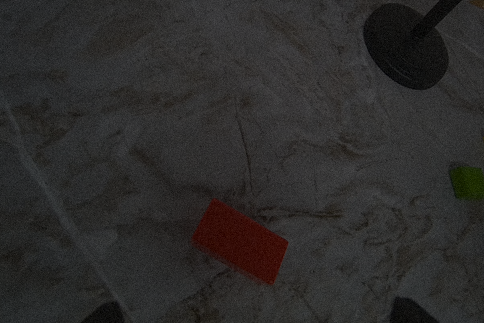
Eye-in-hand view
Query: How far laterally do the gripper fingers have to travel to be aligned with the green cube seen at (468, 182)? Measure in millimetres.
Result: right: 219
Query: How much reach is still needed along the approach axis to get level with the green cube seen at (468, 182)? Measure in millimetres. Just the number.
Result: 179
